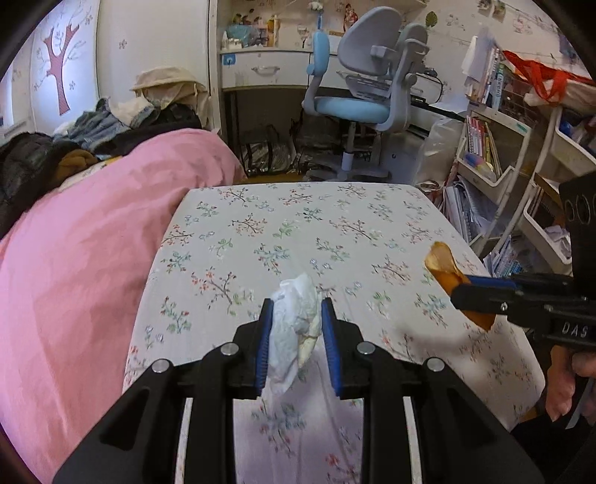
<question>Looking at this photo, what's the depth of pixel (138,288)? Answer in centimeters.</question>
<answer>Around 23.3 centimeters</answer>
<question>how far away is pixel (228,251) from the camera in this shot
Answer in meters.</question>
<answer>Around 0.297 meters</answer>
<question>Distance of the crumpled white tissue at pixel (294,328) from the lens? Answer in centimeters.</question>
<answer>Around 10.2 centimeters</answer>
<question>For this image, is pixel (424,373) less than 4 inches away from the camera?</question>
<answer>Yes</answer>
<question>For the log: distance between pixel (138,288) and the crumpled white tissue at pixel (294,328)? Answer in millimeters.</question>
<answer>Around 238 millimeters</answer>
